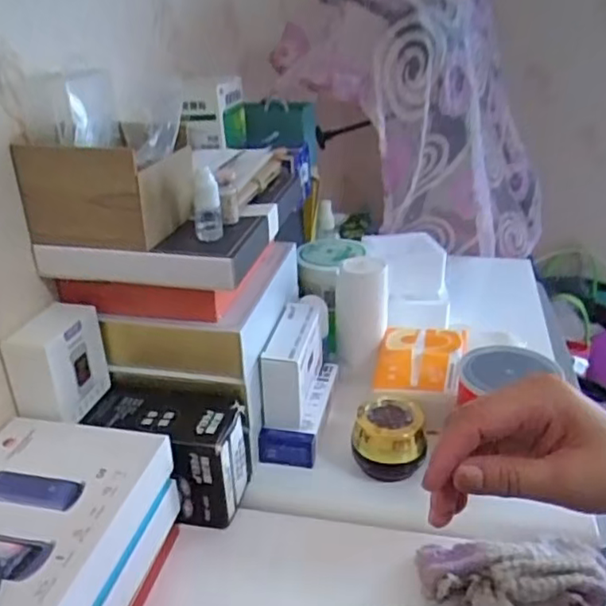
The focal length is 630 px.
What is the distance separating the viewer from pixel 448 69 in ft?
2.509

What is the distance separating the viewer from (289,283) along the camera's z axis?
70.9 centimetres

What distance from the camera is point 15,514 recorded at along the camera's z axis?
396 mm

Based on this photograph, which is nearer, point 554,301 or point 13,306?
point 13,306

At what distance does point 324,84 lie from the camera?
0.739m

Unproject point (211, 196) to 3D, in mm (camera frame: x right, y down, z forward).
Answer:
(-71, -83, 490)

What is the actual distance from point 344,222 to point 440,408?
1.291 feet

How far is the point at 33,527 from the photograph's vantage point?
0.387m

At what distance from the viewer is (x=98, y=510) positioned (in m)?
0.397

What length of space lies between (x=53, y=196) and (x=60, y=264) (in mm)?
55

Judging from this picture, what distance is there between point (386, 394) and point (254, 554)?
0.607 ft

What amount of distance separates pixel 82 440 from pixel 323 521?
8.21 inches

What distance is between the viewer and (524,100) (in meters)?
1.266

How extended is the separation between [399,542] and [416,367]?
17.4cm

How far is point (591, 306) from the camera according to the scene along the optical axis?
5.787 feet

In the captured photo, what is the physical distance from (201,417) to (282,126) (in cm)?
47.4

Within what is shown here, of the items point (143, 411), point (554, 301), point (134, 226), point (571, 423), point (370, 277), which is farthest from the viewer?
point (554, 301)

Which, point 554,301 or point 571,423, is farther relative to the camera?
point 554,301

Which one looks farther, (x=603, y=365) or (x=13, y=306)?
(x=603, y=365)

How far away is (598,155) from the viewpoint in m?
1.511

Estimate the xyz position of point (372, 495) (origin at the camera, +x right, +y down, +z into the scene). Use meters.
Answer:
(0.061, 0.168, 0.549)

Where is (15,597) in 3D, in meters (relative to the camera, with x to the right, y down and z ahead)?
(-0.157, 0.161, 0.343)

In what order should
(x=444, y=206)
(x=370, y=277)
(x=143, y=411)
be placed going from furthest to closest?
(x=444, y=206)
(x=370, y=277)
(x=143, y=411)
